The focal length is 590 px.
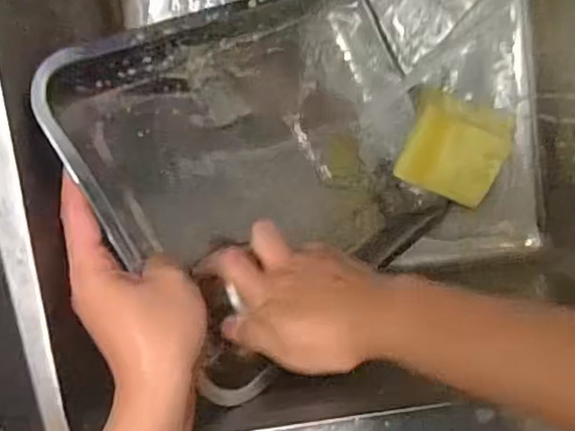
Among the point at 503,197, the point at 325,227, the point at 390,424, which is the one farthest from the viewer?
the point at 503,197

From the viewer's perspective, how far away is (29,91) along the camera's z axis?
1.275 ft

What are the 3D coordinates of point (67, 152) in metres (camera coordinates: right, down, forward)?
(-0.150, -0.043, 0.399)

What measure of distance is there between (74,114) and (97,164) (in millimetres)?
41

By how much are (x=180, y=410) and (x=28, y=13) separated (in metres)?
0.29

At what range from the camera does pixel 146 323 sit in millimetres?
363

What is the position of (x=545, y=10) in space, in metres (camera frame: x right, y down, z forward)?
(0.271, -0.216, 0.607)

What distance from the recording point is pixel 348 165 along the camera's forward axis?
0.63 metres

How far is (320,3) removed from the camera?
2.006ft

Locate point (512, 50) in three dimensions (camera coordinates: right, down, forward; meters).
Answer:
(0.248, -0.182, 0.640)

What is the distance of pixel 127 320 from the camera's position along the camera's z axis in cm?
36.2

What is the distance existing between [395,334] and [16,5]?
1.131ft

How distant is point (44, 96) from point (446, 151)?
395mm

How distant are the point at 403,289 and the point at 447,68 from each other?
32.5 centimetres

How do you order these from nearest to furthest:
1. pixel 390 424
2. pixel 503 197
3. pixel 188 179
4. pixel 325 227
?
pixel 390 424 < pixel 188 179 < pixel 325 227 < pixel 503 197

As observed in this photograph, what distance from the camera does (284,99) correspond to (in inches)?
23.22

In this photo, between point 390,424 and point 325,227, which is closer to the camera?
point 390,424

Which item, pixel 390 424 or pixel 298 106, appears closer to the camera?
pixel 390 424

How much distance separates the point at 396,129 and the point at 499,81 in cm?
12.9

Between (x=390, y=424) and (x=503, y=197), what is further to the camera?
(x=503, y=197)

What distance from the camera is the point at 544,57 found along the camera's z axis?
620mm

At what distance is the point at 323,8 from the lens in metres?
0.62

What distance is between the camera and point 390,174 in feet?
2.12
